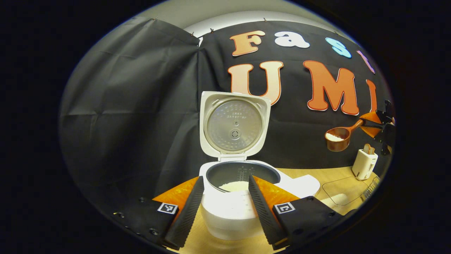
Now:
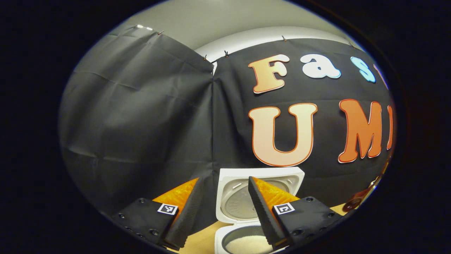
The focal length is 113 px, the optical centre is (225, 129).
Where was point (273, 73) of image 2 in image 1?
[250, 43]
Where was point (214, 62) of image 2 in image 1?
[200, 37]
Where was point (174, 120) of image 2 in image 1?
[165, 78]
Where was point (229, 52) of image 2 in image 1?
[214, 29]
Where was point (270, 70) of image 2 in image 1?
[247, 40]
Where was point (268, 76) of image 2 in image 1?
[245, 45]
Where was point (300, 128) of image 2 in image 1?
[269, 78]
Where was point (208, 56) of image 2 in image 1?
[195, 33]
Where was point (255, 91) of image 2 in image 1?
[233, 54]
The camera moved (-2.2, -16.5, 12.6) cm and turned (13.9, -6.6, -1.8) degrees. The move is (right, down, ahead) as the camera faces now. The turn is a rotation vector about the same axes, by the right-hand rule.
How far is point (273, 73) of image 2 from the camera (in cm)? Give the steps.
In image 1: (250, 43)
Lens distortion: too large to triangulate
Estimated depth ≈ 55.3 cm
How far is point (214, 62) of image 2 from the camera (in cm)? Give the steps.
In image 1: (200, 37)
Lens distortion: too large to triangulate
Estimated depth ≈ 101.2 cm
